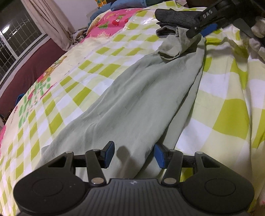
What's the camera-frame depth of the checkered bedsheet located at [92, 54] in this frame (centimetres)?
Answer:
51.7 cm.
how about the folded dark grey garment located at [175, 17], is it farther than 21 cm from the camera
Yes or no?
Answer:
Yes
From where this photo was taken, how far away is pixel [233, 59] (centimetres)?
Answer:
I'd say 16.7 cm.
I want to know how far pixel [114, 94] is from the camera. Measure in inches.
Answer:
It's roughly 10.1 in from the lens.
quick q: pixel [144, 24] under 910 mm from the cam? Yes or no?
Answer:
Yes
